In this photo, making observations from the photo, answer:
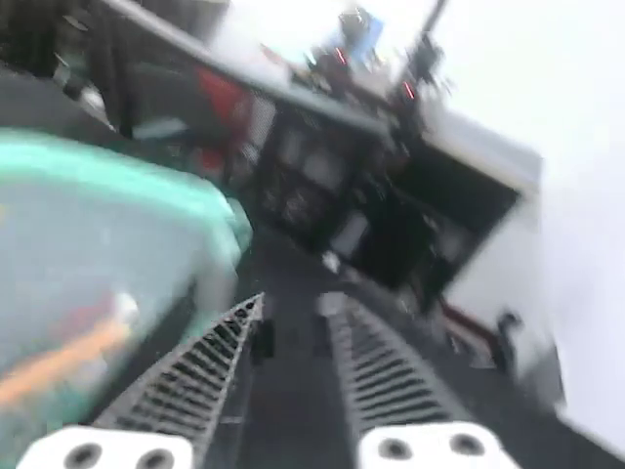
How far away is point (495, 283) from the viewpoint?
1728mm

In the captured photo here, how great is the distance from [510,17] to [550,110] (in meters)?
0.346

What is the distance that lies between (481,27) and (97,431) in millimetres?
1801

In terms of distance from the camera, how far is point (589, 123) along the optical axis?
1.430 meters

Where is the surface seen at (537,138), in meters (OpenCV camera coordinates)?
(0.801, -0.314, 1.546)

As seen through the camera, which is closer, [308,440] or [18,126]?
[308,440]

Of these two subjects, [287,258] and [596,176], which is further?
[596,176]

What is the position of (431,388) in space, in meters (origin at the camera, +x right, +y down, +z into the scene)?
(0.027, 0.035, 0.097)

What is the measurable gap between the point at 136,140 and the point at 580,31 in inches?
56.53

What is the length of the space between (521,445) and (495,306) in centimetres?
142.0

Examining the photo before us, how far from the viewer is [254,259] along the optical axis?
498 mm

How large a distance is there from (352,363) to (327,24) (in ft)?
5.486

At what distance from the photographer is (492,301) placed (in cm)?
174.1

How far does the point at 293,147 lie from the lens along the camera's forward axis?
76.4 centimetres

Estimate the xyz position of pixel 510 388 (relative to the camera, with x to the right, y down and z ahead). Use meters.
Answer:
(0.217, 0.170, 0.475)

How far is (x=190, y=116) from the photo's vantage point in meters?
0.770

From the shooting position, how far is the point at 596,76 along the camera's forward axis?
4.580 ft

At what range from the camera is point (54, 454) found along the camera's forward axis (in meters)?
0.071

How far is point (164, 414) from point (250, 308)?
4.5 cm

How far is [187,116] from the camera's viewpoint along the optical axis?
30.30 inches

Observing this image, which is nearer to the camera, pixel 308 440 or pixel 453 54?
pixel 308 440

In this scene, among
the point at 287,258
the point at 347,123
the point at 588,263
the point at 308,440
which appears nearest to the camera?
the point at 308,440

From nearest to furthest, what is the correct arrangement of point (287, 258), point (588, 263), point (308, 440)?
1. point (308, 440)
2. point (287, 258)
3. point (588, 263)
